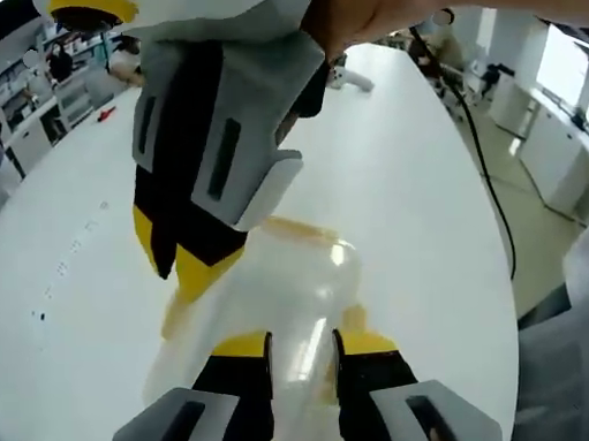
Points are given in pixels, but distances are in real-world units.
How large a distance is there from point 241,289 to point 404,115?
506mm

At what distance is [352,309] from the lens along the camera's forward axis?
0.713 ft

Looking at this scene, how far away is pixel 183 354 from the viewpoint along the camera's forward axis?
0.607ft

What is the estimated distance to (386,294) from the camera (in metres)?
0.225

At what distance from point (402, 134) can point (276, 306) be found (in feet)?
1.313

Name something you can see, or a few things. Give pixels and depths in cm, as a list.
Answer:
- white round desk (414, 206): 30.3 cm

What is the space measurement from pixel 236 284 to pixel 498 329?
296mm

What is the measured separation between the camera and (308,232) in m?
0.277

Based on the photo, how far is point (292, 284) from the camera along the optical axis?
0.770ft

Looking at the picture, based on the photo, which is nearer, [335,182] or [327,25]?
[327,25]

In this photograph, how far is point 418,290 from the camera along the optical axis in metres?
0.225

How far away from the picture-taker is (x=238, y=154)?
0.071m

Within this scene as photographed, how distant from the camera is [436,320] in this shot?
0.662 ft

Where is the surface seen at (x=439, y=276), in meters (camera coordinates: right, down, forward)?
(0.161, 0.064, 0.234)

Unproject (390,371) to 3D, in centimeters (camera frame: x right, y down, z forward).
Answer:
(3.2, 5.2, 6.8)

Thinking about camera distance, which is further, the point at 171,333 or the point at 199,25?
the point at 171,333

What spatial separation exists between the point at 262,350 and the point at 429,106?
0.703 meters

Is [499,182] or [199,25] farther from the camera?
[499,182]
